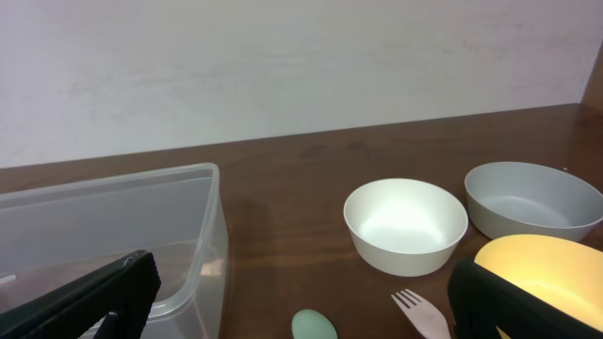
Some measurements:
To set a cup down as far from the white bowl seen at [407, 220] as possible, which side of the image should it go on, left or right? Return JSON.
Answer: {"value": "left"}
For the longest reach from an image edge to the container seen at [73, 225], should the arm enter from the right or left edge? Return JSON.
Answer: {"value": "right"}
